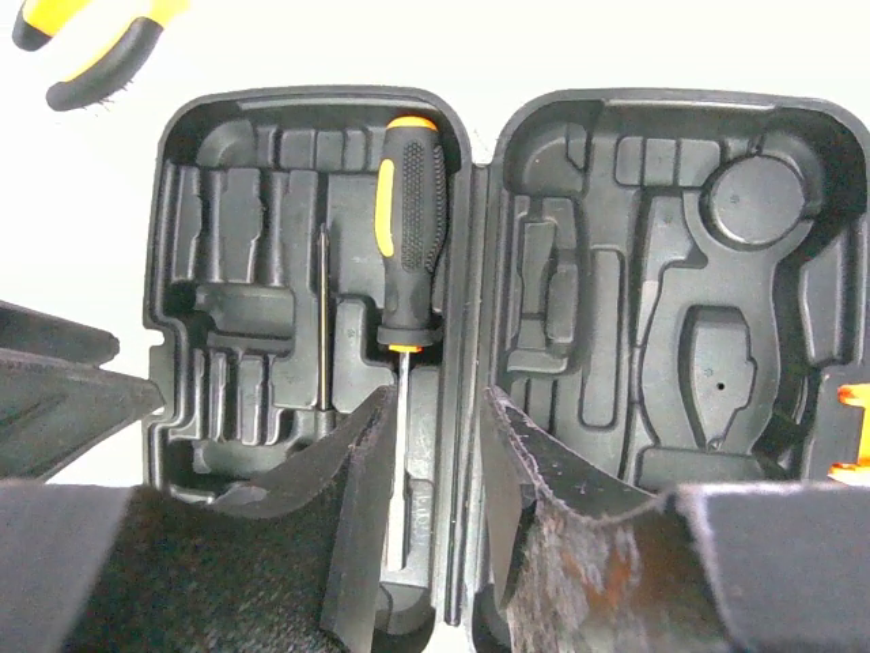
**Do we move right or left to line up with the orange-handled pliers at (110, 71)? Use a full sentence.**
Horizontally, the orange-handled pliers at (110, 71) is offset from the gripper to the left.

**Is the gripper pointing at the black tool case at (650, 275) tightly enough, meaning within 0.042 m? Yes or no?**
no

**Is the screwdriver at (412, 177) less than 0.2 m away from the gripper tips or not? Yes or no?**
yes

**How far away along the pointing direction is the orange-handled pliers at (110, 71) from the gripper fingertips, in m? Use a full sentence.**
The fingertips would draw level with the orange-handled pliers at (110, 71) after a forward move of 0.180 m.

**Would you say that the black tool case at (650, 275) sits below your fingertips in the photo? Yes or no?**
No.

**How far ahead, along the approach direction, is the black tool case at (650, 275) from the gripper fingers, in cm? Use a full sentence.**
The axial distance from the jaws to the black tool case at (650, 275) is 7.8 cm.

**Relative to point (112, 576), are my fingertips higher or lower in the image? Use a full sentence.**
The fingertips are higher in the image.

